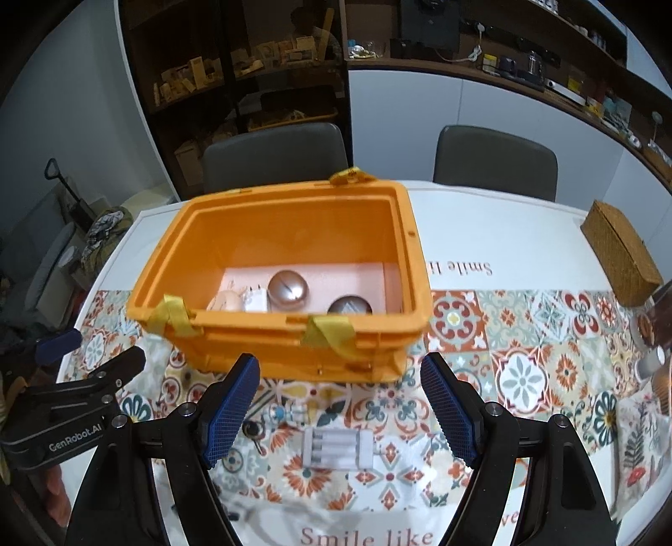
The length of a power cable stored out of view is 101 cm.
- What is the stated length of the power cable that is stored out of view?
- The stated length of the power cable is 101 cm.
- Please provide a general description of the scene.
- An open orange container holding a few objects stands on a white table partly covered by a colourful patterned cloth. Black gripper arms with blue pads reach in from the bottom of the view. Two dark chairs, shelving and a curved counter are visible in the background.
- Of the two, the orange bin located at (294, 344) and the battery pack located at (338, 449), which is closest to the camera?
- the orange bin
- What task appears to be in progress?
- The grippers appear to be positioned to handle items on the table or in the container.
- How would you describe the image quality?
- Wide-angle, reasonably clear, slightly soft
